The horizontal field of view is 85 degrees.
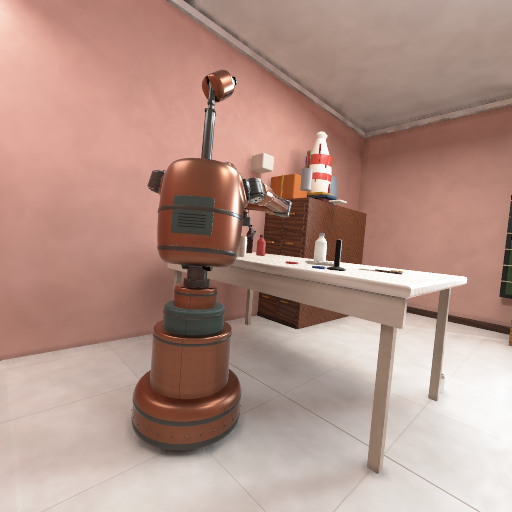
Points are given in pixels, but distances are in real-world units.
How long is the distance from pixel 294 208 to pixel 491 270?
281.2cm

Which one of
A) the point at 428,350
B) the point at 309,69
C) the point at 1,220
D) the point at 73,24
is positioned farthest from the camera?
the point at 309,69

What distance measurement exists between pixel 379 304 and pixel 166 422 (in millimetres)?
984

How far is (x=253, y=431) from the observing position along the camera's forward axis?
133.0 centimetres

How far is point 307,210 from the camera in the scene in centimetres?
293.4

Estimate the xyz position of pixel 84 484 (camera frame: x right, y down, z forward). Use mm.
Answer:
(-608, 810, 986)

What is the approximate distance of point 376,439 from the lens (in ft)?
3.716

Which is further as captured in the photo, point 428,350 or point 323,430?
point 428,350

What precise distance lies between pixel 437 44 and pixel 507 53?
73.6 cm

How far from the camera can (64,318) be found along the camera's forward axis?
6.728ft

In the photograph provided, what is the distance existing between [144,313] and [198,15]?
8.955 ft

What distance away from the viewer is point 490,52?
278.9 centimetres

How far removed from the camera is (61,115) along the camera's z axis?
1932 mm

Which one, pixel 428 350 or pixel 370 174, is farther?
pixel 370 174

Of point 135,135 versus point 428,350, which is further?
point 428,350

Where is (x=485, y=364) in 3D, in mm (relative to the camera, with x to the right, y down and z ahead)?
(1991, 941, 2412)

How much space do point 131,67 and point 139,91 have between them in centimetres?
17.2

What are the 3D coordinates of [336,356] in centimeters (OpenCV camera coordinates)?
(67.6, 84.3, 233.3)

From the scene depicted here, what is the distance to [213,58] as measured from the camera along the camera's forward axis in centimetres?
270.8

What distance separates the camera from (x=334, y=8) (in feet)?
7.933

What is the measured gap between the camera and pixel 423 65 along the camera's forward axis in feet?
10.028

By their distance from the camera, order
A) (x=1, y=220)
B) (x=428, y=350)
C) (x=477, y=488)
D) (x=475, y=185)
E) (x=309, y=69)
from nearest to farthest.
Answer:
(x=477, y=488) → (x=1, y=220) → (x=428, y=350) → (x=309, y=69) → (x=475, y=185)

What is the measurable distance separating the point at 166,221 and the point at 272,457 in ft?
3.628
